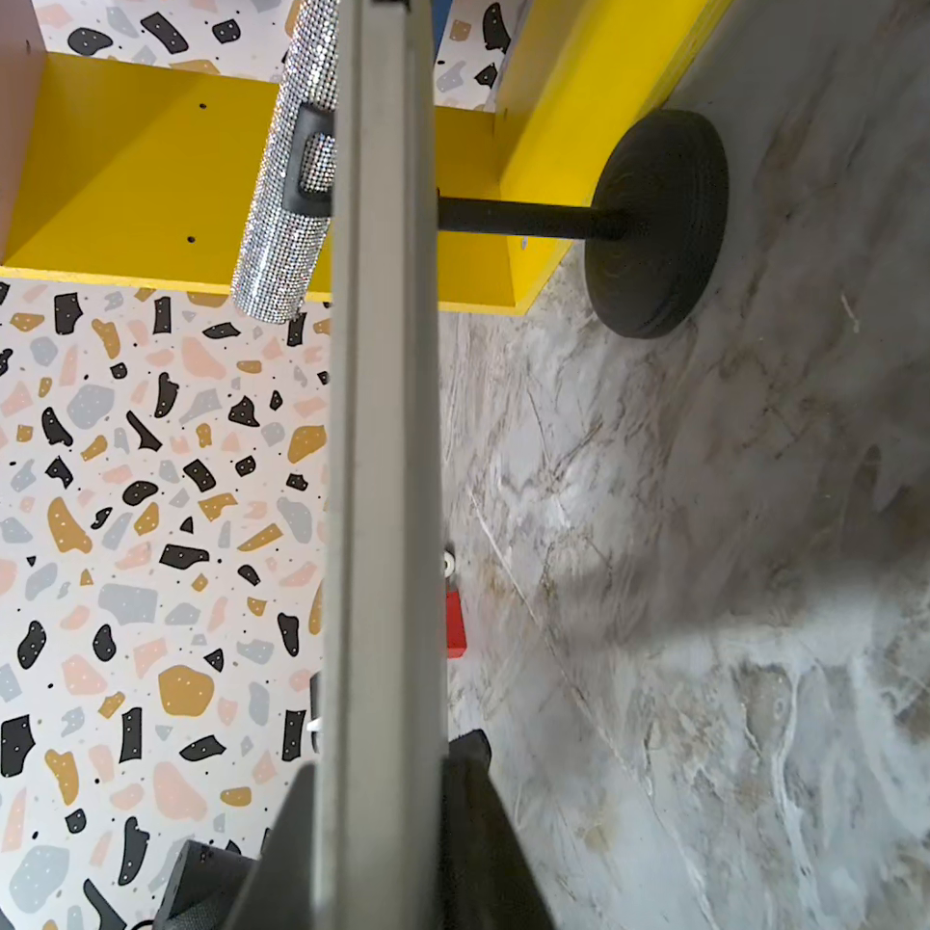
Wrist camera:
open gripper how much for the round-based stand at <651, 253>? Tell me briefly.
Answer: Just about 6.8cm.
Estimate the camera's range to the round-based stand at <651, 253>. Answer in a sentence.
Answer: Its depth is about 33.3cm.
